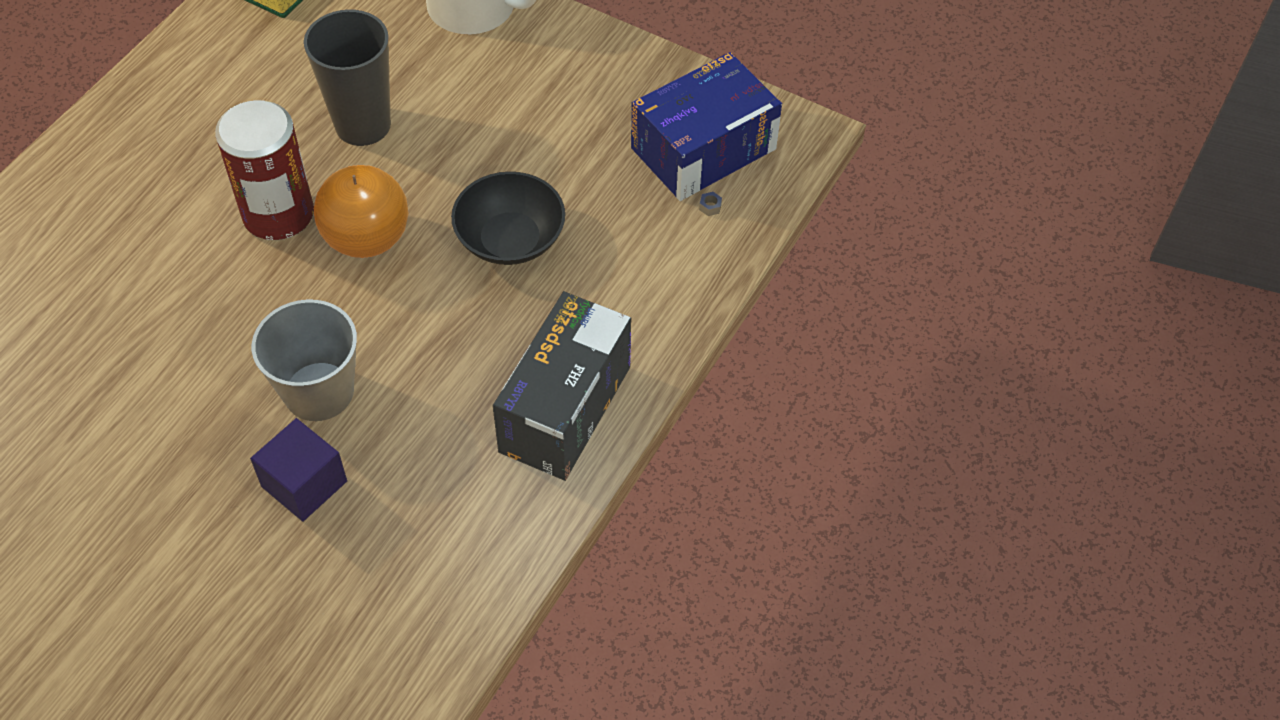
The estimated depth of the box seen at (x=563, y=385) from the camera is 123 cm.
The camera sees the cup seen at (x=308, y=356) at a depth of 132 cm.
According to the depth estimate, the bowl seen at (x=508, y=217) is 142 cm from the camera.
